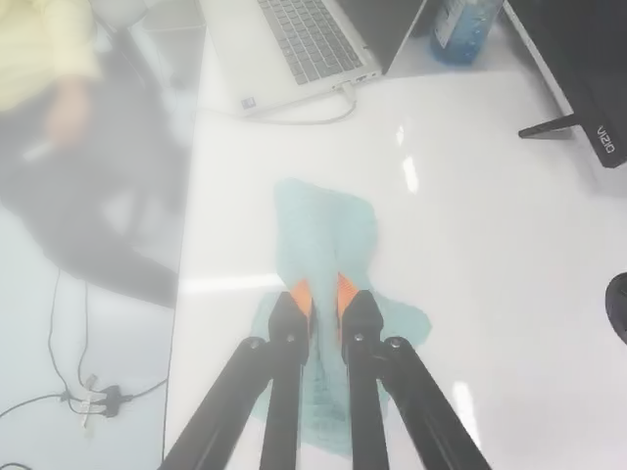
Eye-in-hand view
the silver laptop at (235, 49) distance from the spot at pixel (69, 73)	18.8in
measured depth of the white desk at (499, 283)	9.8in
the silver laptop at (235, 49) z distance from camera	14.1in
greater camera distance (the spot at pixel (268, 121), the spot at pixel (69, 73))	the spot at pixel (69, 73)
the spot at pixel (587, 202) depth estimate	11.0in
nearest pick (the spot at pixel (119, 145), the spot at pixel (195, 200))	the spot at pixel (195, 200)
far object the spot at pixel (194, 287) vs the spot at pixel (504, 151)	the spot at pixel (504, 151)
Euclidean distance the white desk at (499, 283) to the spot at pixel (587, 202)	6.6in
